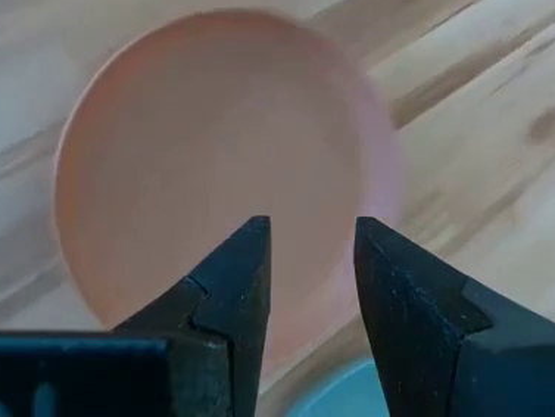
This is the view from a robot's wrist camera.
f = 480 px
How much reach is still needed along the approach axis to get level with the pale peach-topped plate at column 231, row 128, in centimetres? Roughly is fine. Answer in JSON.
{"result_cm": 15}
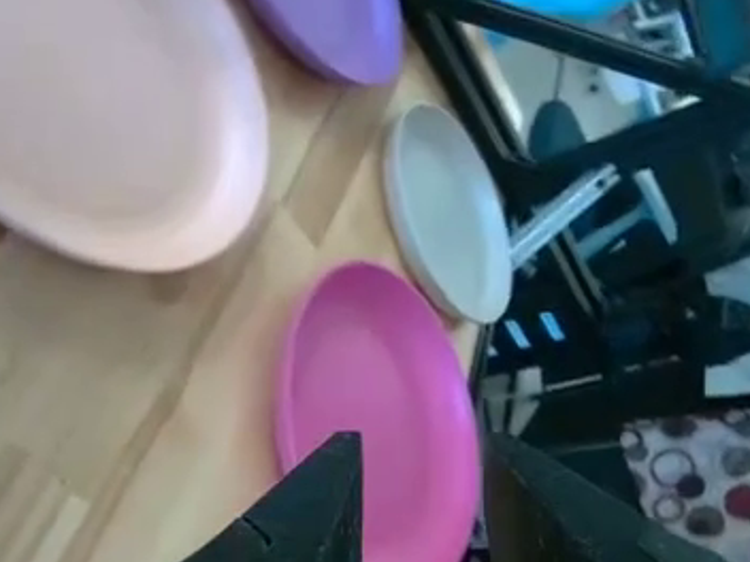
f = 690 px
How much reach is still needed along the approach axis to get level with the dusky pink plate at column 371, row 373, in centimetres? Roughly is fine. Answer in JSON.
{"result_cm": 31}
